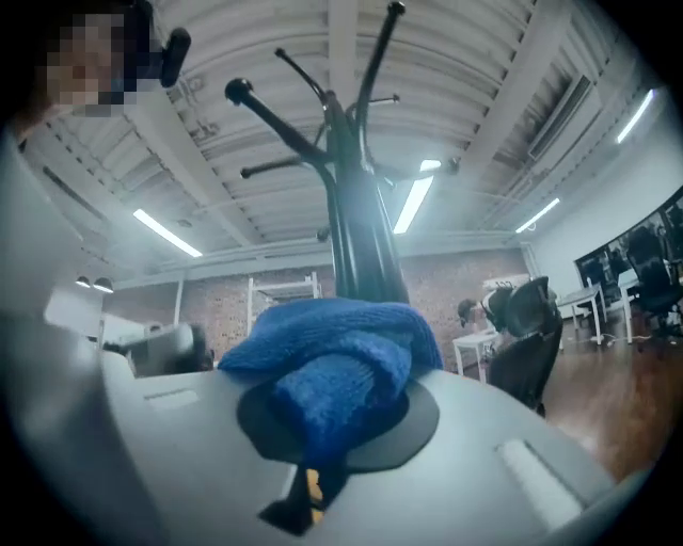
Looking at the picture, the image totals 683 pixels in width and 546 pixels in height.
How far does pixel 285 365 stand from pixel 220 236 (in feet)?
10.93

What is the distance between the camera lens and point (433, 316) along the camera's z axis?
2.68 metres

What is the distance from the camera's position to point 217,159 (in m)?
1.32

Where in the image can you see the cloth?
(331, 351)

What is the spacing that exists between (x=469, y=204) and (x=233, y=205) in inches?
156.46

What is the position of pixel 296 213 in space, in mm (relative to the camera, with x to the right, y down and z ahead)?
(-785, -906, 2464)

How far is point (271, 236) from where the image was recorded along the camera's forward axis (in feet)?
9.64

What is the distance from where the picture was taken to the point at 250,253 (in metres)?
2.70

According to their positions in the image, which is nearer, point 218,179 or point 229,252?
point 218,179

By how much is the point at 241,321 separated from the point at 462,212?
185.22 inches

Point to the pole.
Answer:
(358, 235)

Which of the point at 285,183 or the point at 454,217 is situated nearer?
the point at 285,183

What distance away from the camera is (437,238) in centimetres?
288.0

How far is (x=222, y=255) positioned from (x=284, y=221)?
1387mm

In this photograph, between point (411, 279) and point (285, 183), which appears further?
point (411, 279)

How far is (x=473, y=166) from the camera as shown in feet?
4.95

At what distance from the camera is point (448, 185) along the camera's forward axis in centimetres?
201.7

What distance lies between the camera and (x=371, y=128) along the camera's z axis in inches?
52.66

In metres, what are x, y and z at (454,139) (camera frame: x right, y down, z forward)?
(1.305, -1.565, 1.384)
